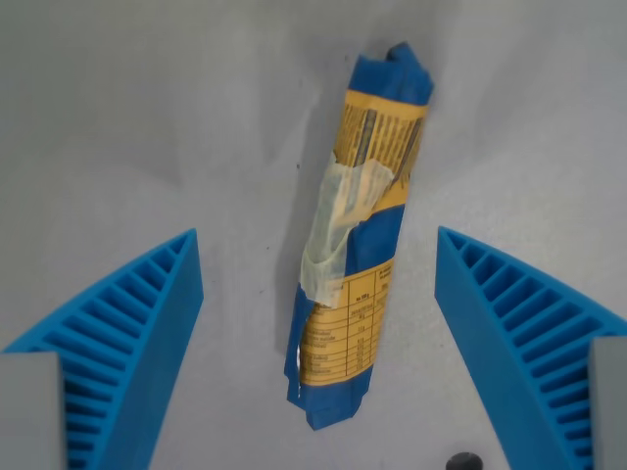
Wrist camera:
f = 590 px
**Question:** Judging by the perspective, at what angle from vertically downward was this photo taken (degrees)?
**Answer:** Around 21°

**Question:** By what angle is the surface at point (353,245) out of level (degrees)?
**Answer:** Around 34°

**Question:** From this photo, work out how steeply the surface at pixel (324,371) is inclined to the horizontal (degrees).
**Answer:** Around 9°

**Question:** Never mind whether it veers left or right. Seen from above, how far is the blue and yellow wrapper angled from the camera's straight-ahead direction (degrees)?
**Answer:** Around 8°

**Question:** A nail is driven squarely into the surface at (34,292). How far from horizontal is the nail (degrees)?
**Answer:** Around 90°

